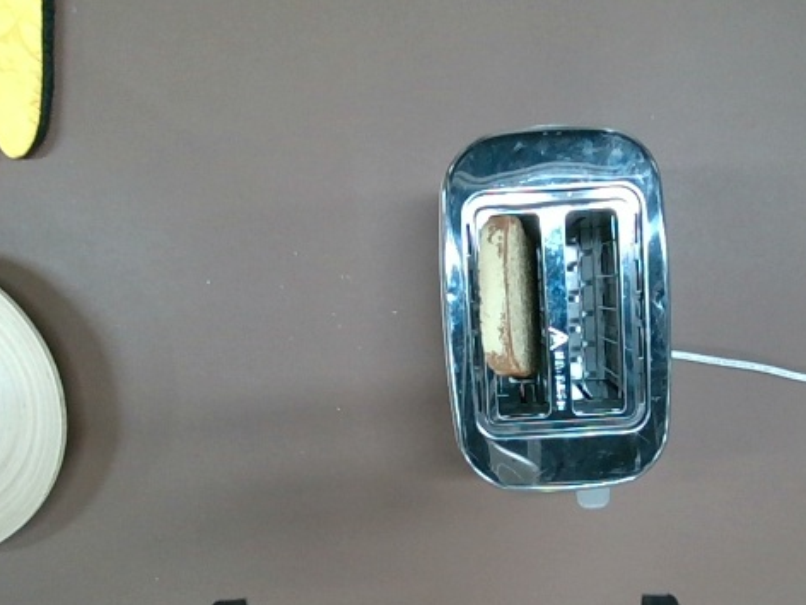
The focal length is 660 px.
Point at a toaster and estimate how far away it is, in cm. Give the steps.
Location: (552, 224)
Edge pixels: (551, 127), (559, 489)
Size in the image = √((559 - 551)² + (489 - 127)²) = 362 px
Physical size ≈ 24.8 cm
Distance = focal length · physical size / size in the image = 660 · 24.8 / 362 = 45.2 cm
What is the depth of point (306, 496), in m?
0.658
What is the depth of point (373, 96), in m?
0.611
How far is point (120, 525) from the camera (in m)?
0.667
